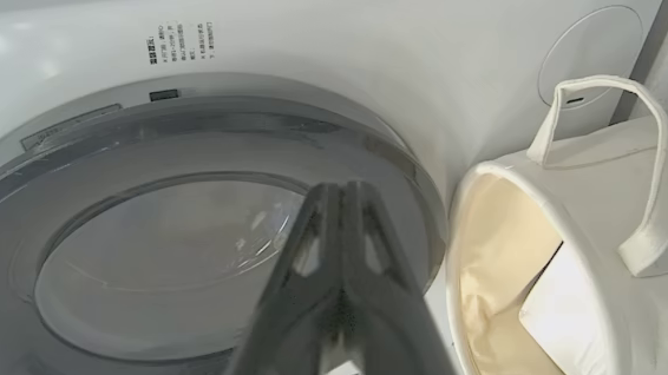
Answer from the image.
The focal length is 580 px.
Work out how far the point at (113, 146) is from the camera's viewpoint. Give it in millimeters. approx. 401 mm
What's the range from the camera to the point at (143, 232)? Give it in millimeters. approx. 532 mm
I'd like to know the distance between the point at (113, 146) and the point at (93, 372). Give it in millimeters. approx. 321 mm
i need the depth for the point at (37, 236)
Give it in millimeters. approx. 458 mm
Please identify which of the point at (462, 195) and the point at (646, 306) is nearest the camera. the point at (646, 306)
